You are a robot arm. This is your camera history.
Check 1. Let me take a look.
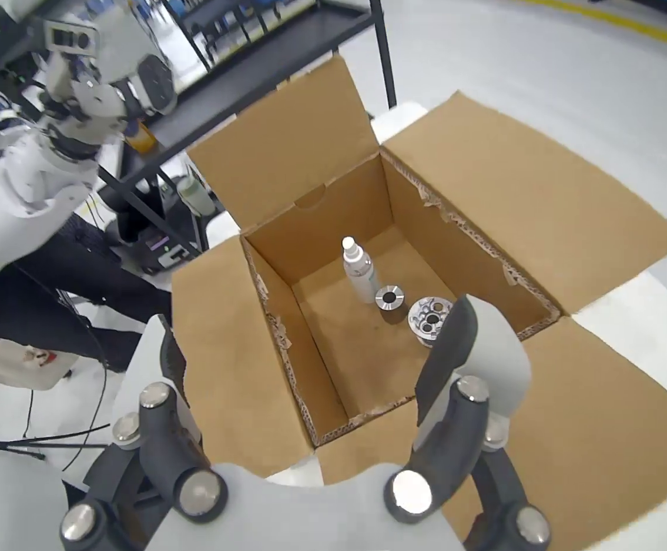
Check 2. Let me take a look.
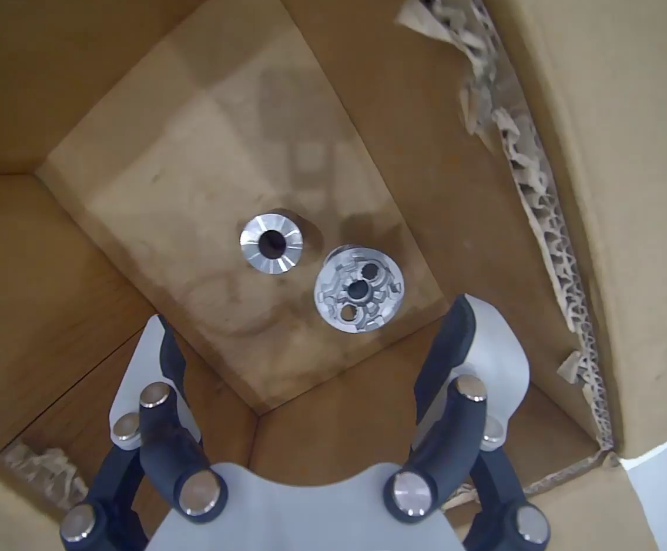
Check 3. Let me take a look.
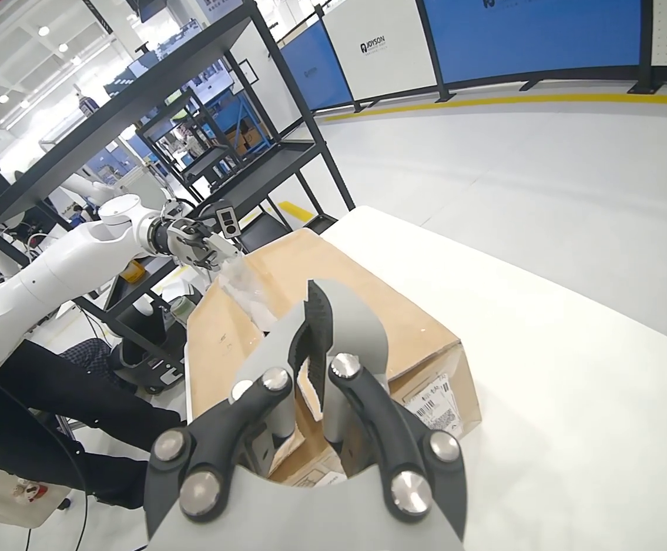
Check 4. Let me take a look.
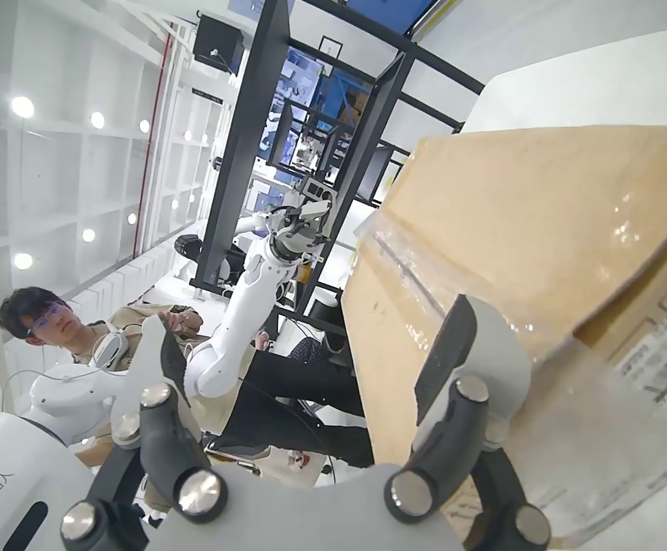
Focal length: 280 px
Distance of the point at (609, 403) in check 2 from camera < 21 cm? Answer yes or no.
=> yes
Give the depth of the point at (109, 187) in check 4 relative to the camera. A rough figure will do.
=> approx. 499 cm
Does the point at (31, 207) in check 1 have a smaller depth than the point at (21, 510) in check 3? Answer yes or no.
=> yes
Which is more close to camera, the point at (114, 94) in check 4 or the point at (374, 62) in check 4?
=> the point at (374, 62) in check 4
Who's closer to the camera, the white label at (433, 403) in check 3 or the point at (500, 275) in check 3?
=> the white label at (433, 403) in check 3
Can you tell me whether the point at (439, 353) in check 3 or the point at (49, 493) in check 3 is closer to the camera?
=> the point at (439, 353) in check 3
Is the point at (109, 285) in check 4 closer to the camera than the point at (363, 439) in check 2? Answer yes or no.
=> no
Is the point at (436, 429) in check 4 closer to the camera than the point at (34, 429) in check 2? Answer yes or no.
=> yes
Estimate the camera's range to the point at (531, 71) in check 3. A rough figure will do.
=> approx. 195 cm
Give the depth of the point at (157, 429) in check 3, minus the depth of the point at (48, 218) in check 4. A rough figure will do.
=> -303 cm
